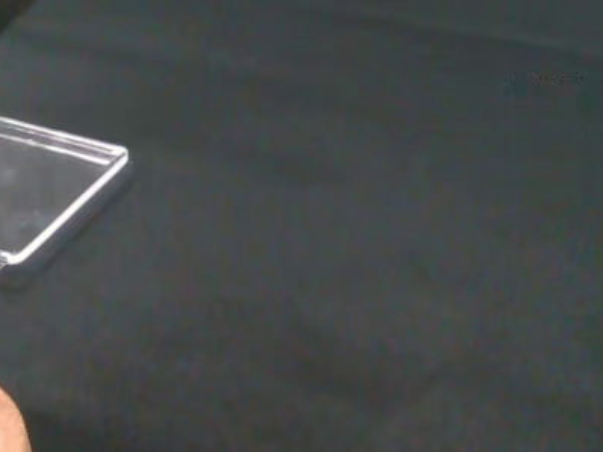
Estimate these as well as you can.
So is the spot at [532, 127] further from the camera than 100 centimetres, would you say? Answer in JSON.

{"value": false}

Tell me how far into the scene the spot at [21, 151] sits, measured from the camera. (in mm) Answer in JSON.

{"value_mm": 445}

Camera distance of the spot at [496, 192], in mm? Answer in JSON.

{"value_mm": 428}

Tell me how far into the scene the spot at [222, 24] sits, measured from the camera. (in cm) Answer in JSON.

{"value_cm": 56.9}

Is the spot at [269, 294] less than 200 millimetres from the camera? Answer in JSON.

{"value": false}

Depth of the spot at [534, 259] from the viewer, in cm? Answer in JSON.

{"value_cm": 38.8}

